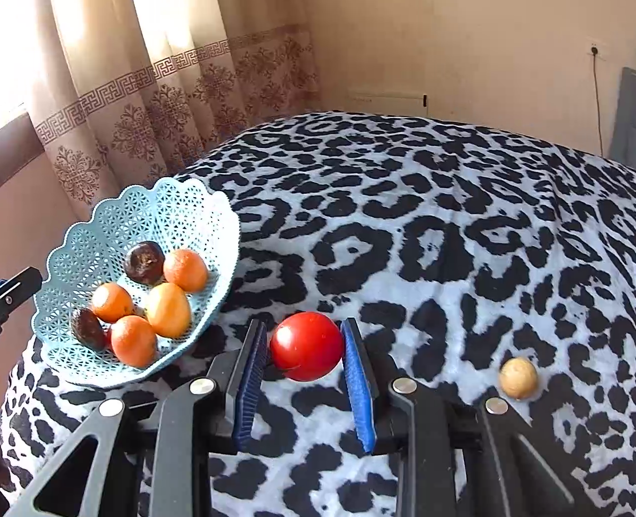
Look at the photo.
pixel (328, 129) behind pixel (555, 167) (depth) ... 12.8 centimeters.
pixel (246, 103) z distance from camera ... 109.3 centimeters.
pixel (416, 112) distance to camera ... 143.5 centimeters.
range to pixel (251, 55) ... 102.4 centimeters.
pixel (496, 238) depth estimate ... 24.7 centimeters.
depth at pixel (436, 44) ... 114.1 centimeters.
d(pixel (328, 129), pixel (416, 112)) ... 124.9 centimeters.
